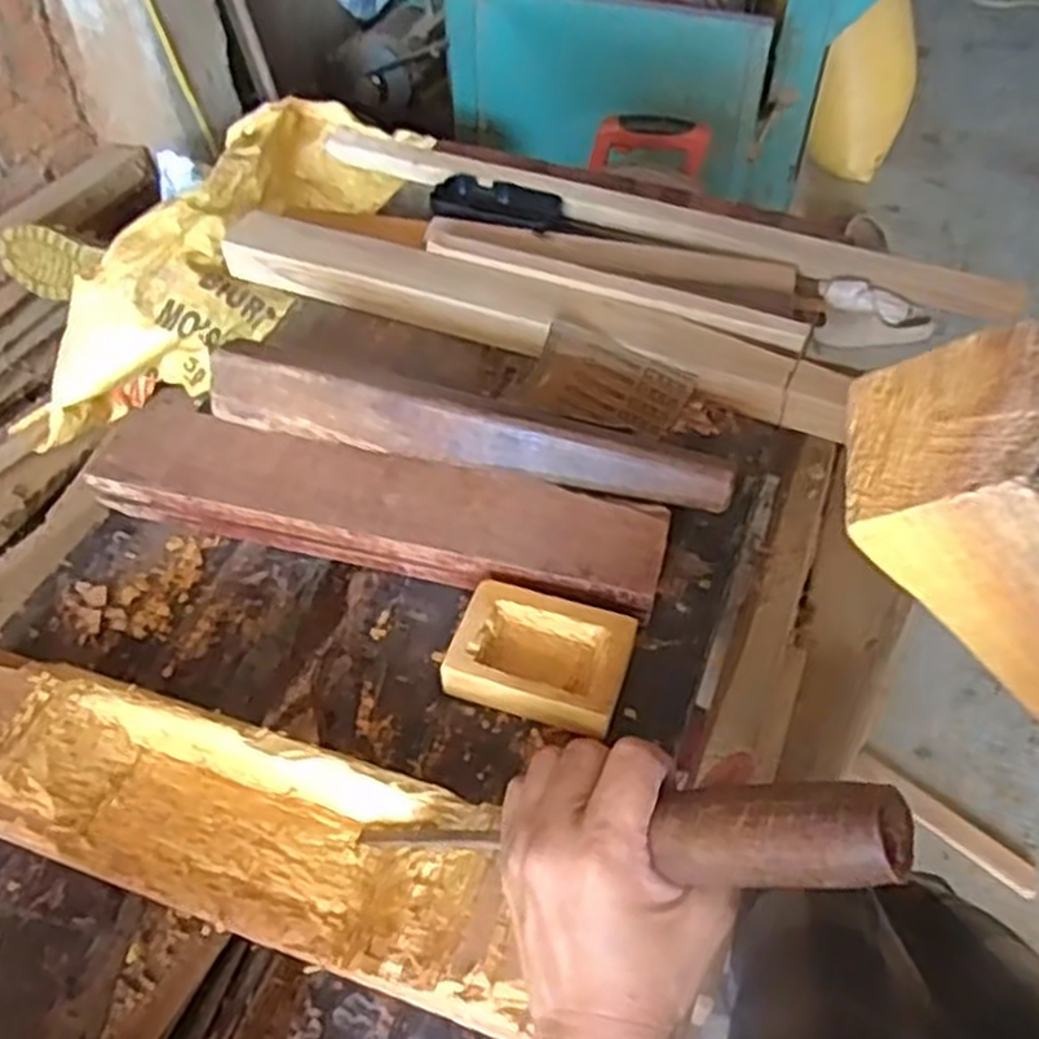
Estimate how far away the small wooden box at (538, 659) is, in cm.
51.4
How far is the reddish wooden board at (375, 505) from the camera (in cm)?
58.0
